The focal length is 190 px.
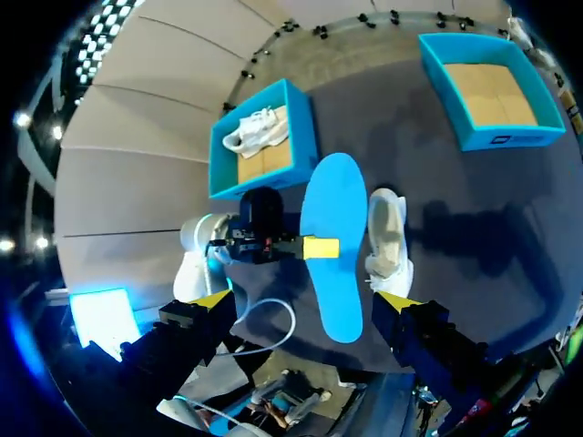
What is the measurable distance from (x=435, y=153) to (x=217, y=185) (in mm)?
706

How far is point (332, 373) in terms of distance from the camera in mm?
1360

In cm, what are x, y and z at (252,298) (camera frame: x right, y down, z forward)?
(-21.2, 30.4, 72.5)

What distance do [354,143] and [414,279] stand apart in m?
0.40

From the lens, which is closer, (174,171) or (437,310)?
(437,310)

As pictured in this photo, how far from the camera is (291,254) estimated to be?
23.2 centimetres

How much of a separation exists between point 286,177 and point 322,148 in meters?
0.15

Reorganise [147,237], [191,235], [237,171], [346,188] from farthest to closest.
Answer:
[147,237]
[237,171]
[191,235]
[346,188]

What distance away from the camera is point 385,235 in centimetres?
38.8

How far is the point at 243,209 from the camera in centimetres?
26.7

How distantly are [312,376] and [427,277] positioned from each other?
1767mm

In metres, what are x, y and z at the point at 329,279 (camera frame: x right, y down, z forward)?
(0.031, 0.070, 0.231)

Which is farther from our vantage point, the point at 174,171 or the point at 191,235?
the point at 174,171

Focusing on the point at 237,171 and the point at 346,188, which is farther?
the point at 237,171

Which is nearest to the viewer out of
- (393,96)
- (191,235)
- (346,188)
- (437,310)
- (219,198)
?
(437,310)

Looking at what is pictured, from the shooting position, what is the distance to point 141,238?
1.22 m

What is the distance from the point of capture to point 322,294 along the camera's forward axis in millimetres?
241

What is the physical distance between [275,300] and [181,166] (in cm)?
153.7

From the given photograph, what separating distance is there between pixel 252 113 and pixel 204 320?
680mm

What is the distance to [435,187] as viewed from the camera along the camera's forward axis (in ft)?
1.27

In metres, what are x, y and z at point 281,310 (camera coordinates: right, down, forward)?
(-0.083, 0.318, 0.649)

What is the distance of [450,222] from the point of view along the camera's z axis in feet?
1.22

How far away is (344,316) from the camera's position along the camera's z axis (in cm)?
23.2
